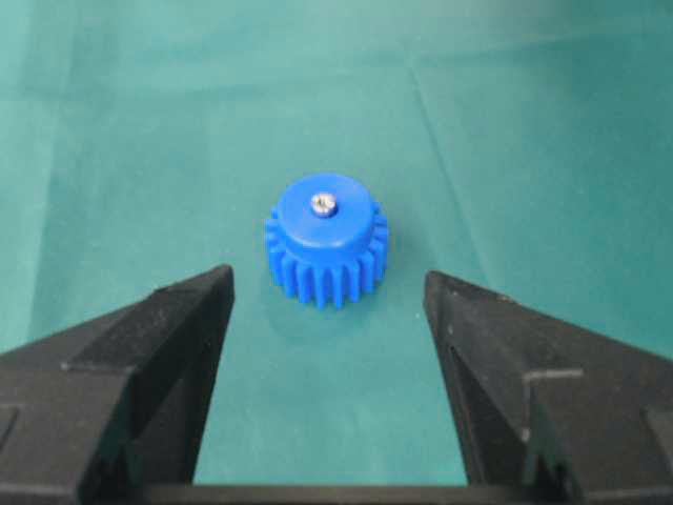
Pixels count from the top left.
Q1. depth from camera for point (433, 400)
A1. Point (433, 400) sits about 32.6 centimetres away.

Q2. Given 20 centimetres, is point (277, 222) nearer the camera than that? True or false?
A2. false

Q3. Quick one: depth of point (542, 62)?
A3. 47.4 centimetres from the camera.

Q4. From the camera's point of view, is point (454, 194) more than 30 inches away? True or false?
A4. false

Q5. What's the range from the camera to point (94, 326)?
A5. It's about 10.7 centimetres away.

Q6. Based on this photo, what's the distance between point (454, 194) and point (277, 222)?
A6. Approximately 11.8 centimetres.

